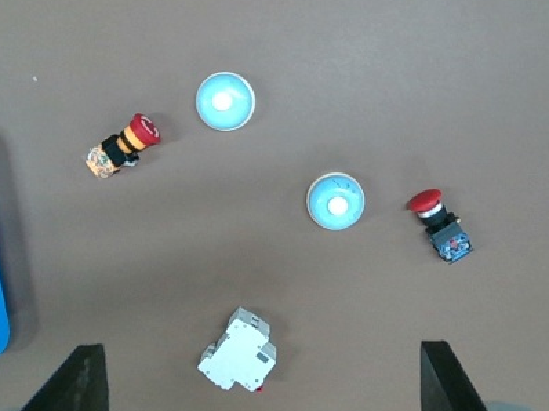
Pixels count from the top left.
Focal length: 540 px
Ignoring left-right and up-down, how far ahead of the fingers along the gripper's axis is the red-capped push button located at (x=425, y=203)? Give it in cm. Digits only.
40.7
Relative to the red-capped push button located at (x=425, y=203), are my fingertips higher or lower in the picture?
lower
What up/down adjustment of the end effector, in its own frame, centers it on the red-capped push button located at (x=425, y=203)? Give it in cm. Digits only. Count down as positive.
3.6
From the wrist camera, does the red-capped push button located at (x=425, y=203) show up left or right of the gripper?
right
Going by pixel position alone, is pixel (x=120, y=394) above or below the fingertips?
below
